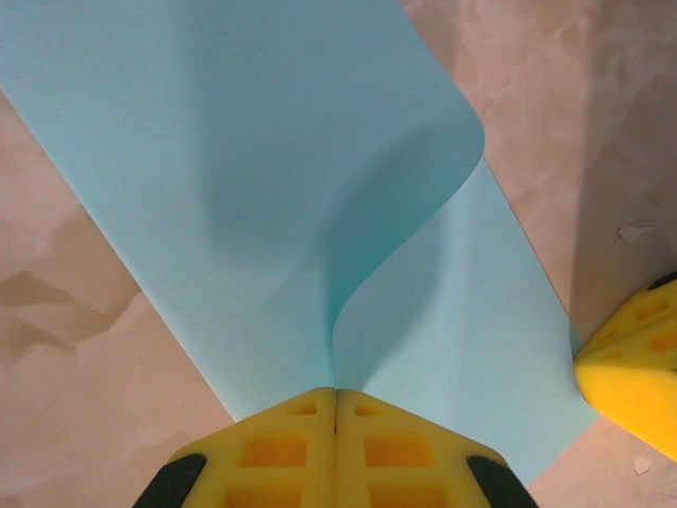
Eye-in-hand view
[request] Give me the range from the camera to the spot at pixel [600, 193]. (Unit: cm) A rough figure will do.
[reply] The depth is 14 cm.
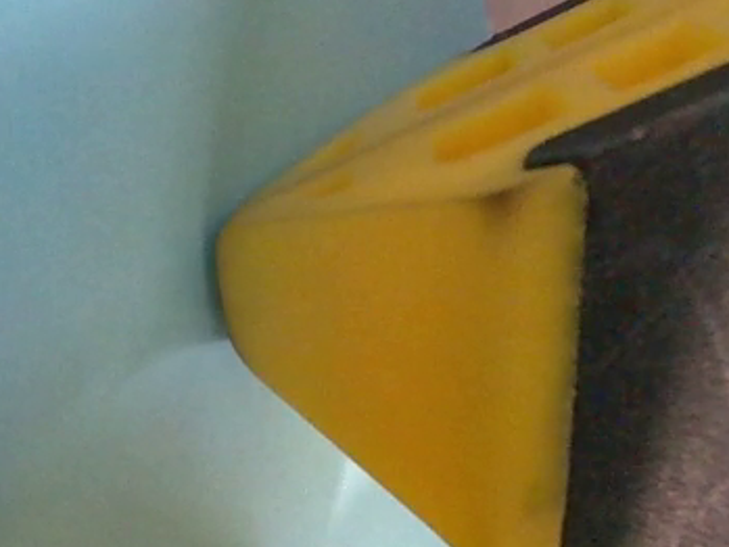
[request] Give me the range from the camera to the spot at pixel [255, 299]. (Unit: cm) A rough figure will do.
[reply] The depth is 8 cm.
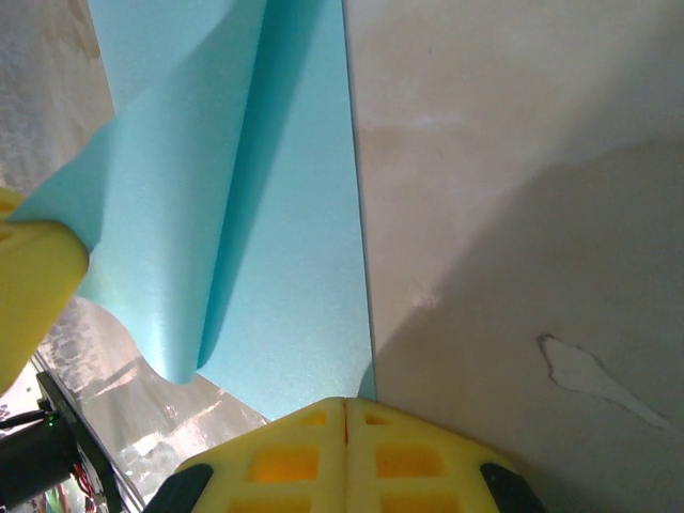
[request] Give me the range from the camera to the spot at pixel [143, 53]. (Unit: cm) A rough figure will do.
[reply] The depth is 11 cm.
